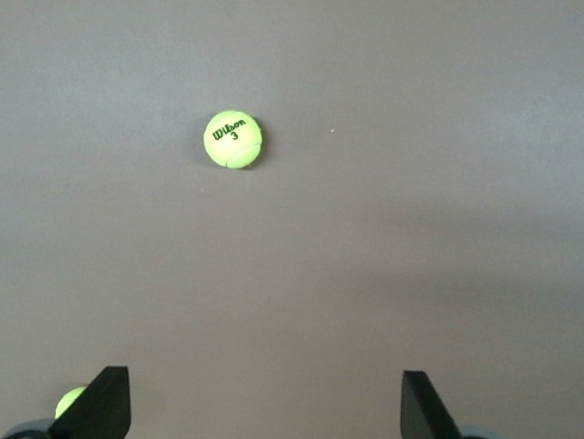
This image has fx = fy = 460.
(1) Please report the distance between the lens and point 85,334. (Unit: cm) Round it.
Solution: That's 64 cm.
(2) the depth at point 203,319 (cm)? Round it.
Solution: The camera is 63 cm from point 203,319.
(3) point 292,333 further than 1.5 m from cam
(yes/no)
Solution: no
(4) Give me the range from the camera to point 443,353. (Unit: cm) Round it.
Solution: 63 cm.
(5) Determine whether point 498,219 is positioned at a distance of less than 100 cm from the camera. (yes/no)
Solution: yes
